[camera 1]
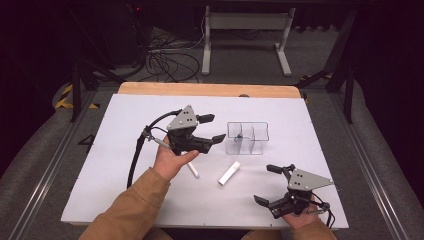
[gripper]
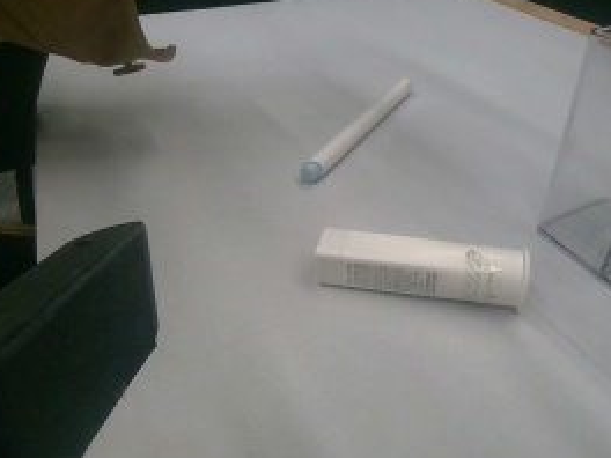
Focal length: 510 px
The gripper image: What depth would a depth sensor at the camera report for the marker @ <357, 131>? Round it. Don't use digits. thirty-three centimetres
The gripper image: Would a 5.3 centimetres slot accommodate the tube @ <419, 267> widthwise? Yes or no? yes
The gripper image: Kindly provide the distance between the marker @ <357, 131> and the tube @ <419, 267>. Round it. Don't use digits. fourteen centimetres
